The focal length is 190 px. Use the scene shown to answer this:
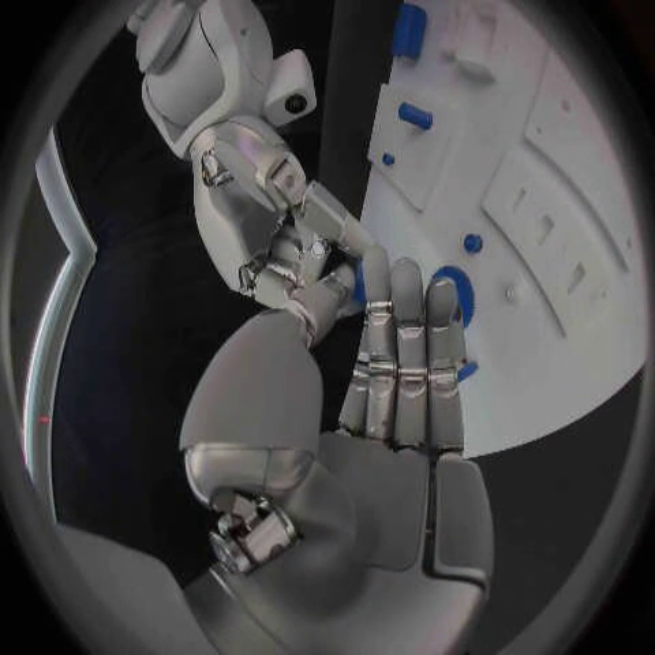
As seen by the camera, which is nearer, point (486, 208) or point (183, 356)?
point (486, 208)

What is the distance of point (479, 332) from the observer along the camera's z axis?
0.501 ft

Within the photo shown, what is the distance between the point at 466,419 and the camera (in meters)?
0.179

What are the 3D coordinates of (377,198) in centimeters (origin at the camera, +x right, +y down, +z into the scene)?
(8.0, -18.0, 28.8)

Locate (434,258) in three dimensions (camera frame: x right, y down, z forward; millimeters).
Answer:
(125, -67, 199)

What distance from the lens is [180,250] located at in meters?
0.793

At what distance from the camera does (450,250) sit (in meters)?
0.172

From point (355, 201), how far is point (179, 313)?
2.517ft

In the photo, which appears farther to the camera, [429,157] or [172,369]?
[172,369]

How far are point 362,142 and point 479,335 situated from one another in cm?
34.5

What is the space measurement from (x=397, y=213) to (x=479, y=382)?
0.213 m

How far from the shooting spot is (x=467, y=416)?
17.4cm

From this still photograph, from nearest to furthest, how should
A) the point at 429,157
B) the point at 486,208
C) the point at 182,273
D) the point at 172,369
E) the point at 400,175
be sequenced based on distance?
the point at 486,208
the point at 429,157
the point at 400,175
the point at 172,369
the point at 182,273

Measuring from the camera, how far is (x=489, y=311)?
0.456 ft

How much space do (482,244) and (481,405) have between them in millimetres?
134

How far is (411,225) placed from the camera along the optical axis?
0.225 metres

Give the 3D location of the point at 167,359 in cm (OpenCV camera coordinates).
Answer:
(-62.6, 9.8, 54.0)

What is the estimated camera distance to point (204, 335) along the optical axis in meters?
0.612

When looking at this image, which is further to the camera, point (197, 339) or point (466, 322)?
point (197, 339)

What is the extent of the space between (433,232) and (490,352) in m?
0.126

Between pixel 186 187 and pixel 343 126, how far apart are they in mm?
1296

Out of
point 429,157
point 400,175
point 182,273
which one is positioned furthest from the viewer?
point 182,273

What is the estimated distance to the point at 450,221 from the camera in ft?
0.532
